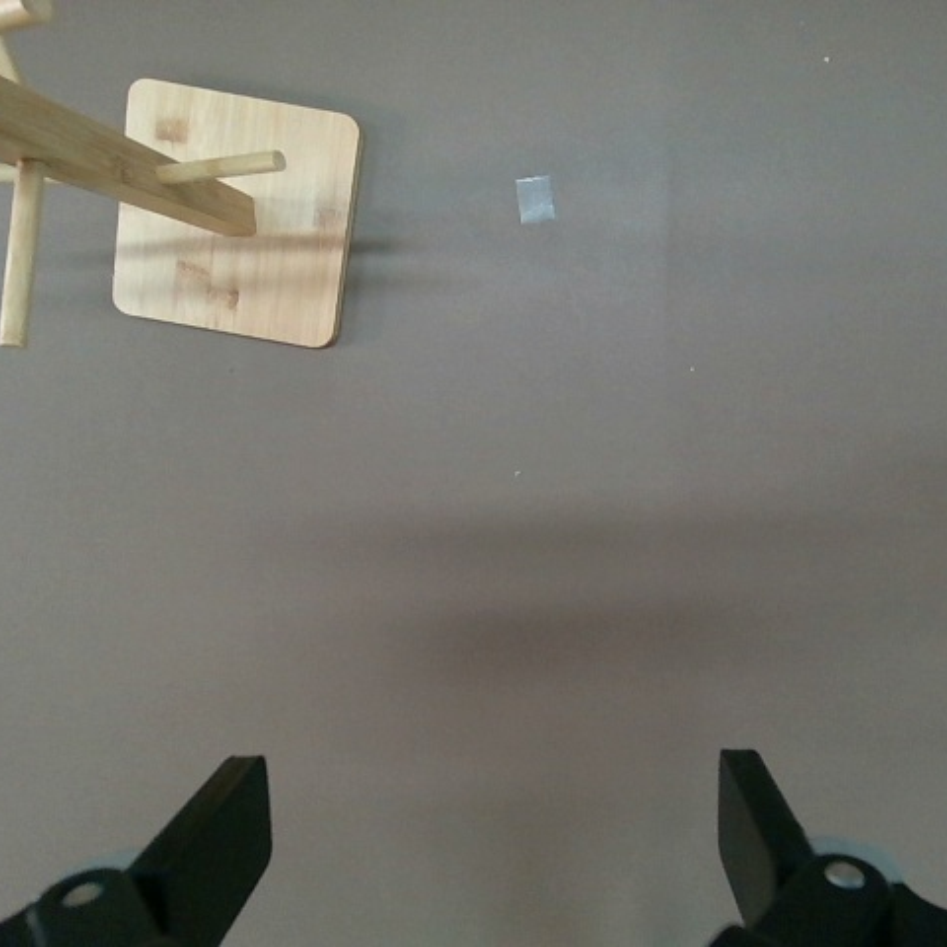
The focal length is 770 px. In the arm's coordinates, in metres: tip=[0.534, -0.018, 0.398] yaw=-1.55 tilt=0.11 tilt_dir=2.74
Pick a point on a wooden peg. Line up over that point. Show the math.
Wooden peg: pixel (257, 162)
Spot straight below the gripper: (556, 465)
Error right in the picture ≈ -0.141 m
Error up in the picture ≈ 0.182 m
Picture right, in the arm's axes = (cos(yaw), sin(yaw)) = (cos(-1.55), sin(-1.55)) = (0.021, -1.000)
Picture up, in the arm's axes = (-sin(yaw), cos(yaw)) = (1.000, 0.021)
Move = error right * picture right + error up * picture up = -0.141 * (0.021, -1.000) + 0.182 * (1.000, 0.021) = (0.179, 0.145) m
New position = tip + move = (0.534, -0.018) + (0.179, 0.145) = (0.713, 0.127) m
Length of the move = sqrt(0.179^2 + 0.145^2) = 0.230 m
Lined up already (within 0.02 m)? 0.230 >= 0.02, so no
